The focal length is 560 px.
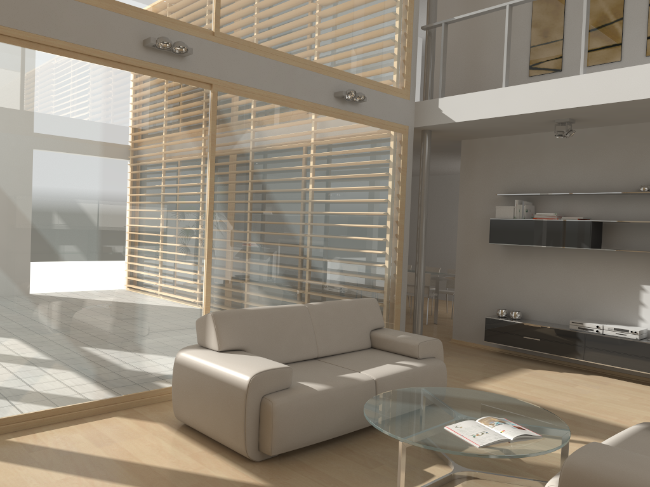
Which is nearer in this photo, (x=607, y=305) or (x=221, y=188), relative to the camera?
(x=221, y=188)

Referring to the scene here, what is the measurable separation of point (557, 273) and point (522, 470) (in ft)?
11.5

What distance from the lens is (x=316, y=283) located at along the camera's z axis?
18.7 feet

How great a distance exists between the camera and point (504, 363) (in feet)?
21.1

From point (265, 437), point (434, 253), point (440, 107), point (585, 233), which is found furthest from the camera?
point (434, 253)

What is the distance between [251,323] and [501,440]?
6.30 ft

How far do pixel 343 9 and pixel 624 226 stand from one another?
12.3 feet

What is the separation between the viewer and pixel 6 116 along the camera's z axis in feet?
12.2

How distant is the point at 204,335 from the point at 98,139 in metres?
1.65

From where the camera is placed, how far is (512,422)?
10.7ft

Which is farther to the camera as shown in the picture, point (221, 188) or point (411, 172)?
point (411, 172)

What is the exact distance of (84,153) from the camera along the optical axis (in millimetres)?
4082

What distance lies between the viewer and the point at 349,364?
4330 mm

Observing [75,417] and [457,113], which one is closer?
[75,417]

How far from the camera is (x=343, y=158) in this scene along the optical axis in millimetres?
5895

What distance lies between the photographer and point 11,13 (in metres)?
3.69

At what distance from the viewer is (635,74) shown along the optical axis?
4947mm

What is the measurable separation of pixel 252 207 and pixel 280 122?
0.86m

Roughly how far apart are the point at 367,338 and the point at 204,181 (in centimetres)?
195

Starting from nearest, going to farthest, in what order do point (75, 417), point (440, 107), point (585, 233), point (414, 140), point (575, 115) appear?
1. point (75, 417)
2. point (575, 115)
3. point (585, 233)
4. point (440, 107)
5. point (414, 140)

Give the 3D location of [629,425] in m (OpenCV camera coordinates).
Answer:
(2.41, 1.44, 4.47)

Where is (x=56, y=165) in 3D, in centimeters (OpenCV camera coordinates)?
(-189, -55, 396)

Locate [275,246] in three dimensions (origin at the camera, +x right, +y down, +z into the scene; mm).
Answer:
(-465, 33, 5324)
